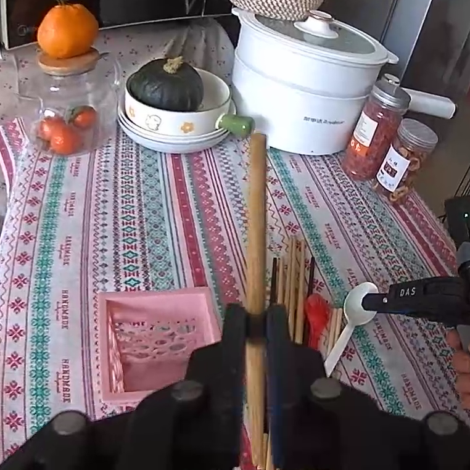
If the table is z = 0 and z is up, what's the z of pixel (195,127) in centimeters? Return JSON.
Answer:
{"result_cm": 5.2}
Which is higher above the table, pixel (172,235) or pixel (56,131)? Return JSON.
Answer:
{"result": "pixel (56,131)"}
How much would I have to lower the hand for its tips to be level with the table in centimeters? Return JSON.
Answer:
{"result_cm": 19.3}
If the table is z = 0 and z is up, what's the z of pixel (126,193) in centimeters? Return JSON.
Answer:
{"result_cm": 0.0}
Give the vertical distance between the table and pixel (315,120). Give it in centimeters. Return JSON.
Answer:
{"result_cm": 7.4}
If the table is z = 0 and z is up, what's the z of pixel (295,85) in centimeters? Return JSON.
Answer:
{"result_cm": 11.8}
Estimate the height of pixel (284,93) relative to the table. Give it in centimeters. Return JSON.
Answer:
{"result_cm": 10.1}
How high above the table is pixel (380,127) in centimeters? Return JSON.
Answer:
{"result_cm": 9.4}
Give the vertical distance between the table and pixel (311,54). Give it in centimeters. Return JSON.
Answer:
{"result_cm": 16.7}
